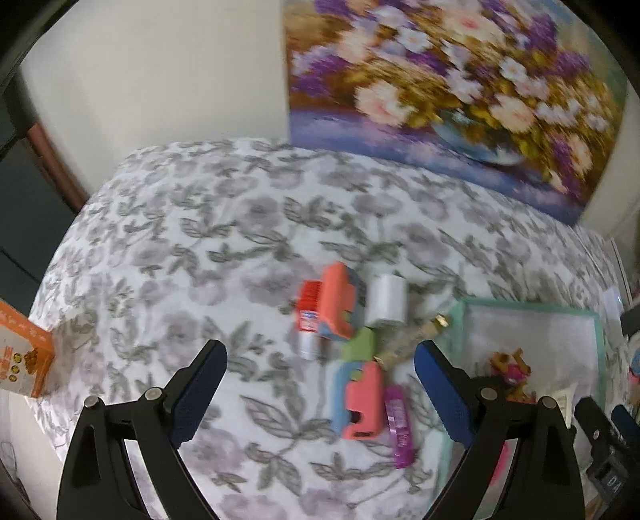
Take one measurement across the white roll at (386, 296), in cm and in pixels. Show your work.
Real size: about 4.6 cm
Edges: (385, 324), (388, 273)
Size in pixels = sqrt((388 - 385)^2 + (324 - 273)^2) = 51 px
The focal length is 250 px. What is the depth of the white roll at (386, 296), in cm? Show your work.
Distance = focal length * real size / size in pixels = 250 * 4.6 / 51 = 22.5 cm
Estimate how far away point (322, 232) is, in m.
0.29
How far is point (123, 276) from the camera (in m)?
0.28
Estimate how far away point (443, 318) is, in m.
0.22
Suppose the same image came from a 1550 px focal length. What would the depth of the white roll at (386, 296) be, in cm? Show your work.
Distance = focal length * real size / size in pixels = 1550 * 4.6 / 51 = 139.8 cm
